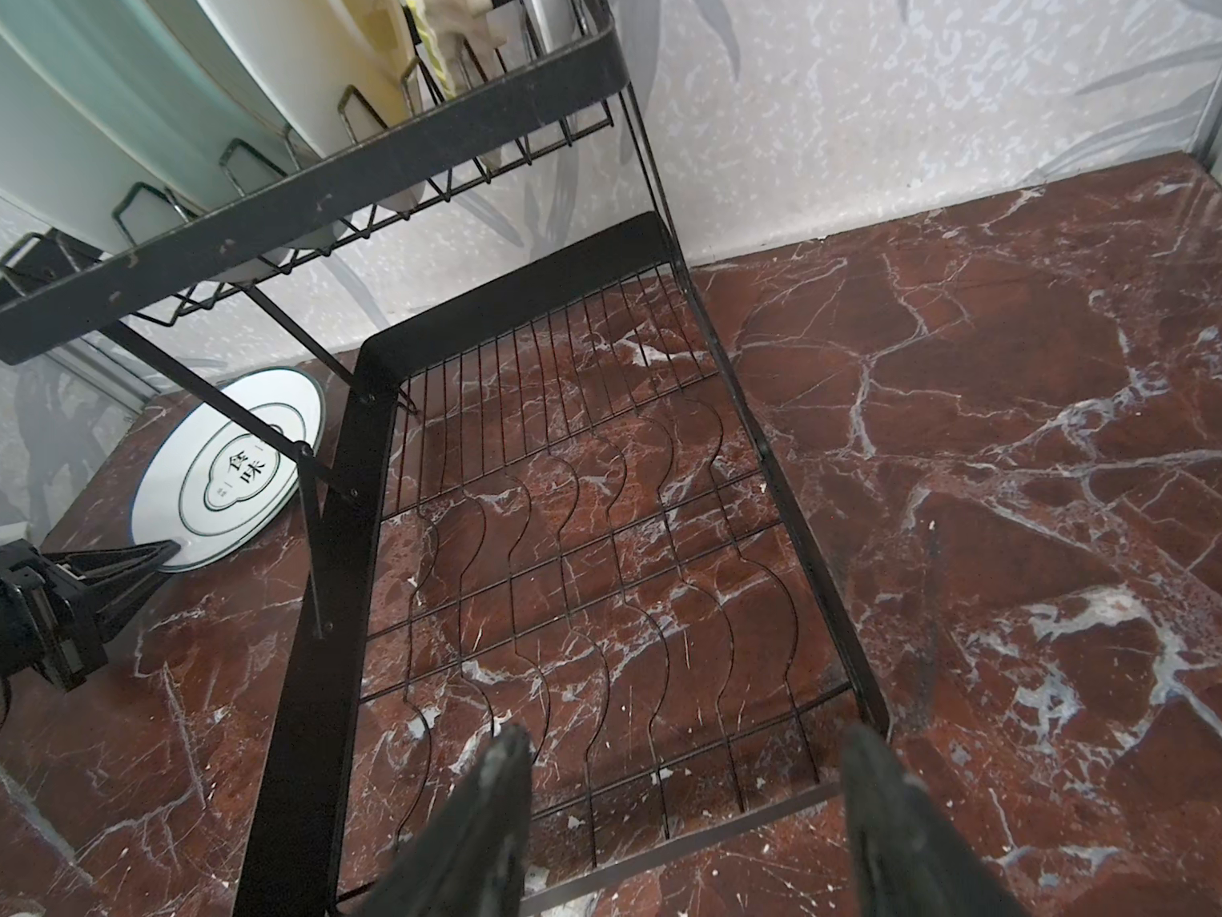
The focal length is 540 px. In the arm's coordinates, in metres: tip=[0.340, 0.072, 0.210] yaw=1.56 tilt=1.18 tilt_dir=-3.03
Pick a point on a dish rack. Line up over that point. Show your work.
Dish rack: at (488, 578)
Going straight down, the gripper lands at: (814, 856)
Error right in the image ~ -0.204 m
Error up in the image ~ 0.151 m
Image right, in the arm's axes = (cos(yaw), sin(yaw)) = (cos(1.56), sin(1.56)) = (0.011, 1.000)
Image up, in the arm's axes = (-sin(yaw), cos(yaw)) = (-1.000, 0.011)
Move = error right * image right + error up * image up = -0.204 * (0.011, 1.000) + 0.151 * (-1.000, 0.011) = (-0.153, -0.202) m
Goal = tip + move = (0.340, 0.072) + (-0.153, -0.202) = (0.187, -0.130) m
Distance to move = sqrt((-0.153)**2 + (-0.202)**2) = 0.253 m
Lined up already (within 0.02 m)? 0.253 >= 0.02, so no
